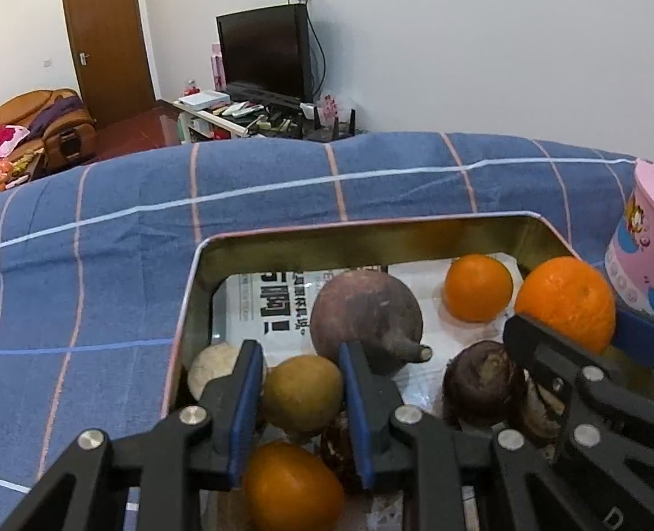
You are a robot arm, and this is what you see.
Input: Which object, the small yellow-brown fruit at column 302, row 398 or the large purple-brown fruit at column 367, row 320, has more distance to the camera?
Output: the large purple-brown fruit
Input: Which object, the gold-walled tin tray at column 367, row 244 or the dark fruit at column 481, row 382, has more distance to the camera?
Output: the gold-walled tin tray
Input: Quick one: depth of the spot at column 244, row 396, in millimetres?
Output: 87 millimetres
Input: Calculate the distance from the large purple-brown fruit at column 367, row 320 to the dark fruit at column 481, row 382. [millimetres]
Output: 57 millimetres
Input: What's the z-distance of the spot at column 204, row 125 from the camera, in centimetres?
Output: 178.5 centimetres
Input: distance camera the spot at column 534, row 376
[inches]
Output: 3.8 inches
